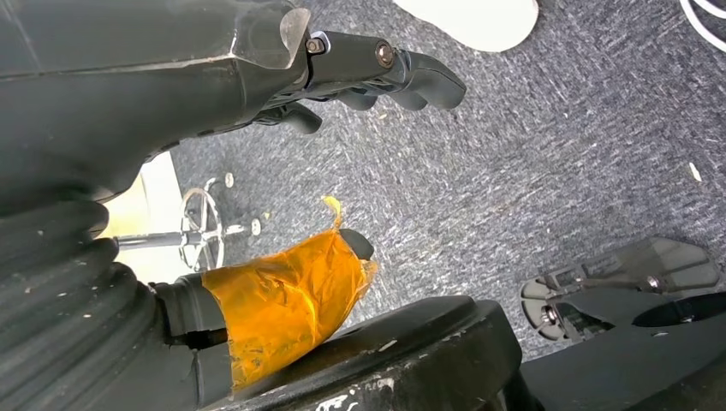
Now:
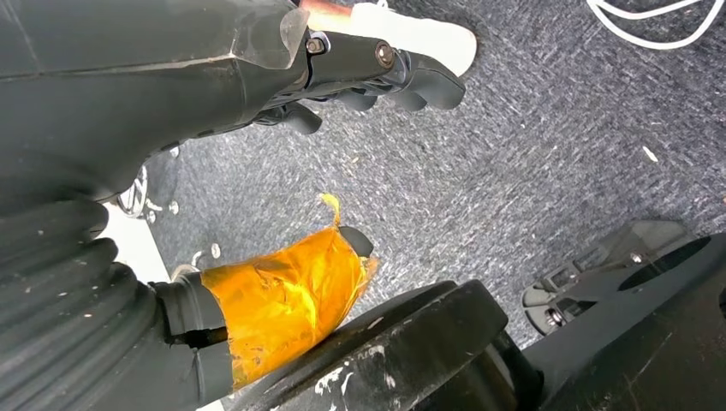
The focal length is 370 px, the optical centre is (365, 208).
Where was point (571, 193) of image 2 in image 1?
[598, 196]
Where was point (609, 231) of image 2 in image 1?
[627, 242]
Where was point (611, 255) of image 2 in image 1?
[623, 266]
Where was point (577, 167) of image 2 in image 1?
[612, 170]
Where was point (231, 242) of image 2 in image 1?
[245, 175]
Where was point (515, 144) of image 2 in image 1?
[553, 133]
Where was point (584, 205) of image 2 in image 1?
[609, 210]
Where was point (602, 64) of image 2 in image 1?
[671, 64]
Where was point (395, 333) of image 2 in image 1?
[408, 367]
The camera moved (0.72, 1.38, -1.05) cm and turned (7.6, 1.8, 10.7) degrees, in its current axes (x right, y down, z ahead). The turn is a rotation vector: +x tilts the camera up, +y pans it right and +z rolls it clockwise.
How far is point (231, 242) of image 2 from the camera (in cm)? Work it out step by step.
Match in image 1: (245, 175)
Lens distortion: small
Without the rotation = (245, 175) rotated by (-7.6, -1.8, -10.7) degrees = (232, 248)
Disparity in y = 248 − 242 = 6 px, too small to triangulate
Depth by eye ≈ 108.4 cm
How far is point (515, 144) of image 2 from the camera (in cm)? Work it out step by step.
Match in image 1: (553, 133)
Lens distortion: small
Without the rotation = (553, 133) rotated by (-7.6, -1.8, -10.7) degrees = (523, 152)
Disparity in x = 523 − 515 = 8 px, too small to triangulate
Depth by eye ≈ 58.7 cm
